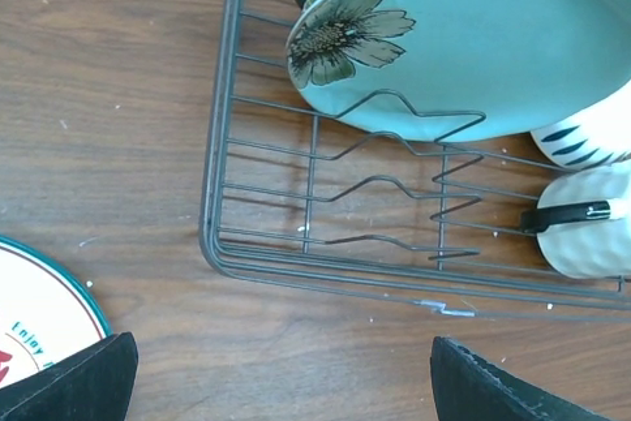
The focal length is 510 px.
**Question:** Panning which way, left or right, would be sensible if you want the pale green flower-marked plate located at 516,35 centred in the shot?
**Answer:** Right

**Question:** Which half of the frame is the worse place to drop a tool that must not touch the part of the pale green flower-marked plate located at 516,35, right or left?
**Answer:** Right

